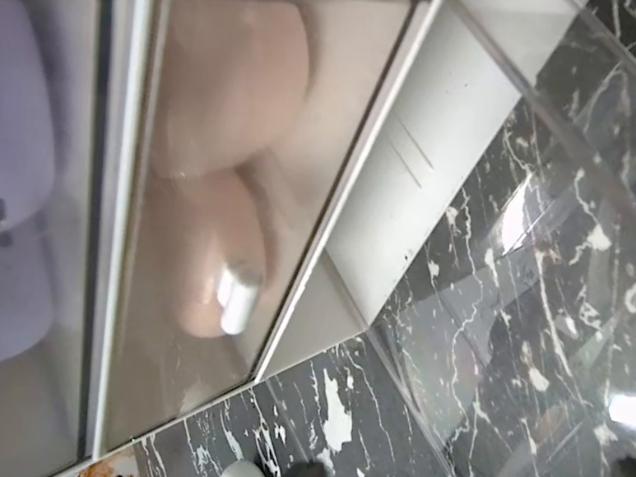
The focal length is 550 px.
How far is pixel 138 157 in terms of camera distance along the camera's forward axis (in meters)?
0.093

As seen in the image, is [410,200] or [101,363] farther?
[410,200]

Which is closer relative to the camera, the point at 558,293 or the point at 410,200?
the point at 558,293

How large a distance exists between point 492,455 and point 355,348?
77 millimetres

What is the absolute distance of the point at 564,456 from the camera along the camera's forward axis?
0.158 meters

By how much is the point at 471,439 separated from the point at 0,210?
153 mm

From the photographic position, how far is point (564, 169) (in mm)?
132

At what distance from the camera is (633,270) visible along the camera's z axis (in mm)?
123

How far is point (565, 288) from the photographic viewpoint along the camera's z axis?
14.2 cm

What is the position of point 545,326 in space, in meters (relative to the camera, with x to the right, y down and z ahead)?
(0.065, 0.024, 0.152)

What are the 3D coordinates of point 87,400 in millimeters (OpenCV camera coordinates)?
(-50, 34, 154)

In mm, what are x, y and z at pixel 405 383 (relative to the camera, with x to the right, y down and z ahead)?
(35, 52, 220)

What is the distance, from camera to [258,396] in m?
0.352

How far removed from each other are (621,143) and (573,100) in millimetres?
16

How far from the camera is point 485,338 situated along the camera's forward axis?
0.174 meters

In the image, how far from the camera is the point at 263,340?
0.181m

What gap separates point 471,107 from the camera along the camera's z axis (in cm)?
15.2

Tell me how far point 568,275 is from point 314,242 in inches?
2.66

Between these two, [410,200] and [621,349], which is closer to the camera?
[621,349]

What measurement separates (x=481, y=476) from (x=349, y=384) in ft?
0.257
